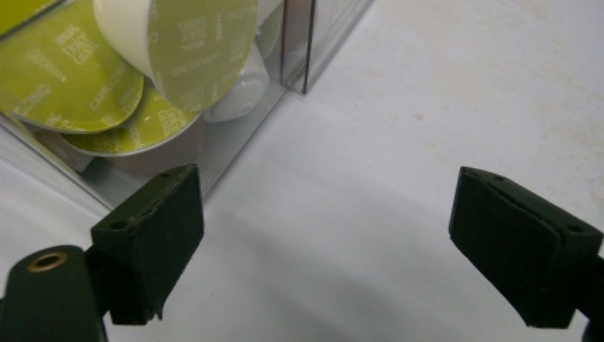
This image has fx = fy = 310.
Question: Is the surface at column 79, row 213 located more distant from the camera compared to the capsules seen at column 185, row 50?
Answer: yes

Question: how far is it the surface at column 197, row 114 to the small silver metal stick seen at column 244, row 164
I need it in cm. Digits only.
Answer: no small silver metal stick in this image

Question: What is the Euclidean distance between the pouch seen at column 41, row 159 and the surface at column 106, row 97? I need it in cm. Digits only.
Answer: not in frame

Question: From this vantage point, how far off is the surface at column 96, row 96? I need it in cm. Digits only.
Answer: 9.2

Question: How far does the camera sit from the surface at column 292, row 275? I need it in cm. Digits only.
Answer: 12.9

